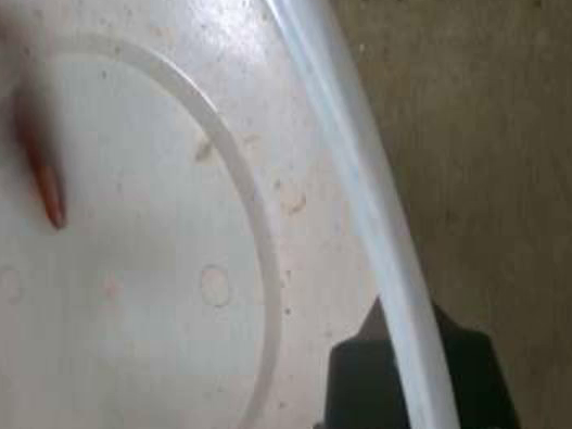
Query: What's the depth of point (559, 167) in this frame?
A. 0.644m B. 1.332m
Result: A
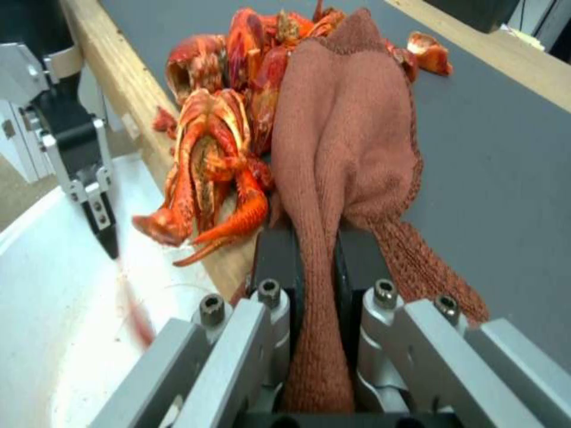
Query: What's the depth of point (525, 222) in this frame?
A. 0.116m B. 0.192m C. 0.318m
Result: B
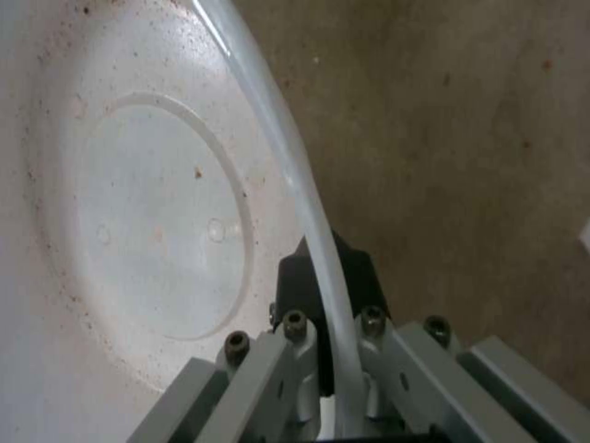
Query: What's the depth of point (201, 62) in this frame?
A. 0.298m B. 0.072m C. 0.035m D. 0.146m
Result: D
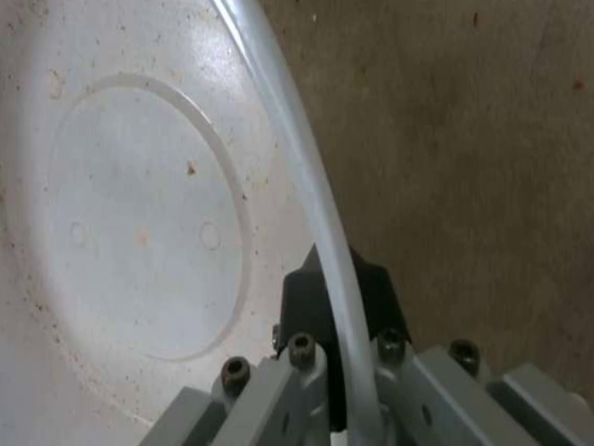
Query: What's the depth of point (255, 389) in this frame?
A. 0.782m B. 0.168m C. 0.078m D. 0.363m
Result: C
